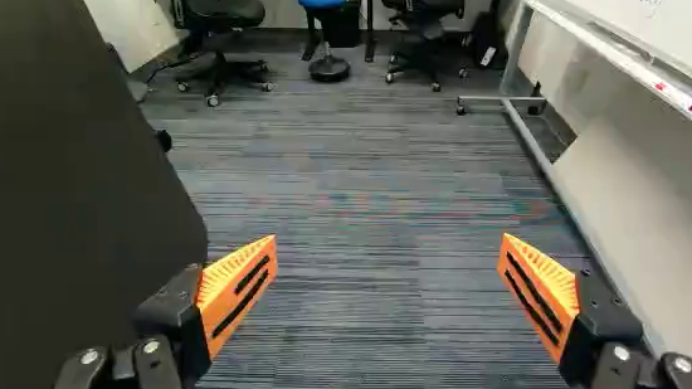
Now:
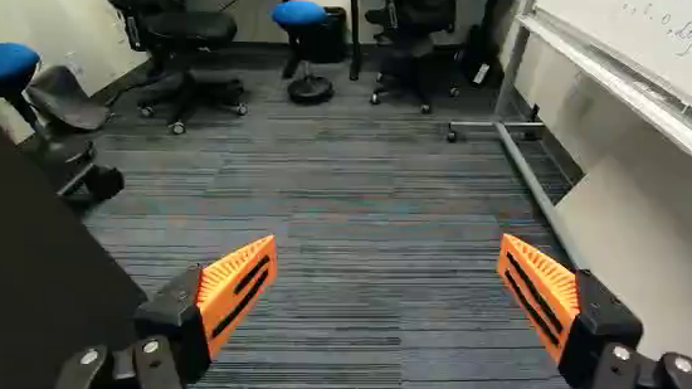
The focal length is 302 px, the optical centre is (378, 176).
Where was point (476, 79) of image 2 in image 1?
[483, 62]
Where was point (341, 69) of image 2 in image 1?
[357, 52]
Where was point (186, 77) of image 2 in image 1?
[218, 57]
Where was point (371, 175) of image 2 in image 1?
[388, 141]
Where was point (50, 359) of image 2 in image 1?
[152, 247]
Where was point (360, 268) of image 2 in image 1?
[382, 212]
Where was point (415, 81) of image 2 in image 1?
[426, 62]
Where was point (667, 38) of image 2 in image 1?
[639, 4]
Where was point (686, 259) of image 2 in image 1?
[656, 188]
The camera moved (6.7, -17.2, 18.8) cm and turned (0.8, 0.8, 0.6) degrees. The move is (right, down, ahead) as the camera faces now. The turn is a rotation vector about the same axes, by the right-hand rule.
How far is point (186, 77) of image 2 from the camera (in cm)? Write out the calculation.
Same point in image 1: (218, 57)
Lens distortion: small
Without the rotation = (218, 57) rotated by (-0.8, -0.8, -0.6) degrees = (212, 63)
Disparity in x = 212 - 186 = 26 px
Pixels from centre = 212 - 378 = -166 px
Depth = (focal length * move right - pixels from centre * move ahead) / disparity = (302 * 6.7 - (-166) * 18.8) / 26 = (2023.4 - (-3120.8)) / 26 = 5144.2 / 26 = 197.9 cm
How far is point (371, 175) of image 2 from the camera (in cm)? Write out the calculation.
Same point in image 1: (388, 141)
Lens distortion: small
Without the rotation = (388, 141) rotated by (-0.8, -0.8, -0.6) degrees = (383, 145)
Disparity in y = 145 - 175 = -30 px
Pixels from centre = 145 - 176 = -31 px
Depth = (focal length * move down - pixels from centre * move ahead) / disparity = (302 * (-17.2) - (-31) * 18.8) / (-30) = (-5194.4 - (-582.8)) / (-30) = -4611.6 / (-30) = 153.7 cm
